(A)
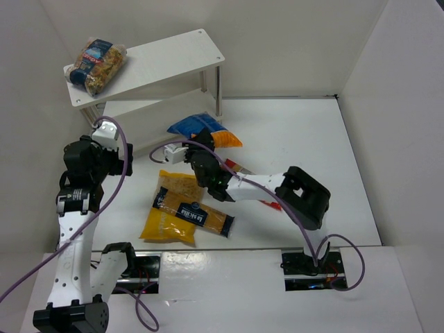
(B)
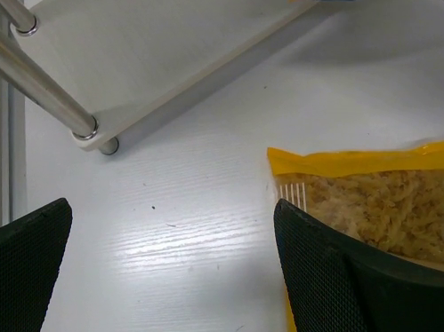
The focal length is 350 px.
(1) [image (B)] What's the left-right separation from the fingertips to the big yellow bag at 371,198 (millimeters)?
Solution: 185 mm right
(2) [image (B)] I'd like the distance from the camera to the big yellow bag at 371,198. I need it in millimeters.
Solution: 334 mm
